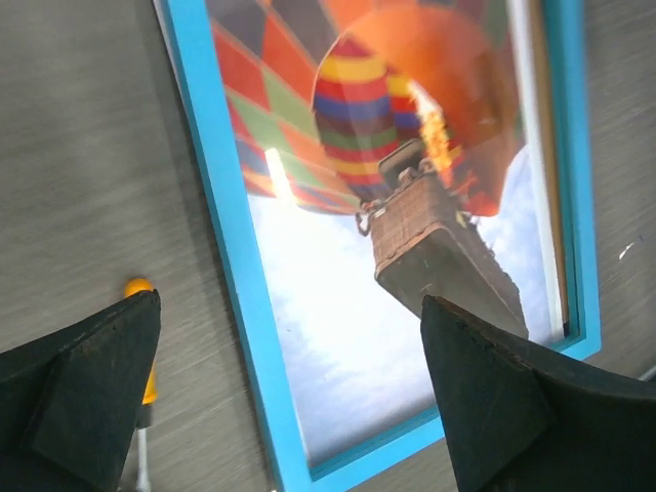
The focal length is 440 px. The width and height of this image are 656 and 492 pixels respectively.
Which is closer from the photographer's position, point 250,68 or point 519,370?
point 519,370

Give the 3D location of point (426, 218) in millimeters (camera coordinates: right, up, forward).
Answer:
(77, 21, 355)

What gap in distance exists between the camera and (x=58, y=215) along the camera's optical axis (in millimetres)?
236

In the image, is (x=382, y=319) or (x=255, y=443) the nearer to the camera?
(x=255, y=443)

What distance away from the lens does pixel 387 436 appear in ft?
1.138

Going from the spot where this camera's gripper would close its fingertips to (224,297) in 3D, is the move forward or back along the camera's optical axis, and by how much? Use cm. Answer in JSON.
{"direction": "forward", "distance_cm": 13.9}

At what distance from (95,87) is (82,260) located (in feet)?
0.321

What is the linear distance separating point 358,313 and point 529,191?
0.650 ft

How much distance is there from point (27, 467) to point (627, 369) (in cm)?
60.3

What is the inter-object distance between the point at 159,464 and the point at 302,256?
0.165 metres

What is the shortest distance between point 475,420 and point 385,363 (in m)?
0.247

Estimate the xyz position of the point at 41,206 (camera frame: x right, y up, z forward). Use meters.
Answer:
(-0.157, 0.022, 0.231)

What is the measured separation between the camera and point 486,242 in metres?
0.388

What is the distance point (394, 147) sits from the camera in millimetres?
333

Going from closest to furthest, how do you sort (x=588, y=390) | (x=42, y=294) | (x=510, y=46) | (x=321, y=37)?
(x=588, y=390) < (x=42, y=294) < (x=321, y=37) < (x=510, y=46)

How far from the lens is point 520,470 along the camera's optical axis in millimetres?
87

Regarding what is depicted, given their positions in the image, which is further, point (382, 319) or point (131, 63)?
point (382, 319)

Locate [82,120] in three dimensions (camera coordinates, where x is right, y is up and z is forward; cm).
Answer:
(-13.7, 7.0, 23.6)

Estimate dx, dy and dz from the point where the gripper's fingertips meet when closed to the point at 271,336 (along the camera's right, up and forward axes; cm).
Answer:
(-2.3, -3.8, 12.9)

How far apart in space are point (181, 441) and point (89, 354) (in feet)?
0.719

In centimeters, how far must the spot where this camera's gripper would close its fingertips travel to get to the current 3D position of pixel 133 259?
15.0

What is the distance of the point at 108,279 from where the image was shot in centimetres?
25.2

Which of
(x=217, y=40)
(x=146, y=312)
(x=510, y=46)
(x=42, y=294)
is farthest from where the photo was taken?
(x=510, y=46)

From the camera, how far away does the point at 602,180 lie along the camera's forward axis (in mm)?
459

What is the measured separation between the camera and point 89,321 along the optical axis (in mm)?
109

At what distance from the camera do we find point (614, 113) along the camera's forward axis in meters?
0.455

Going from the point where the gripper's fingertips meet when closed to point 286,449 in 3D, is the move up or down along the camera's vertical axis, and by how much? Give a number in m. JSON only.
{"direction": "down", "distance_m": 0.116}
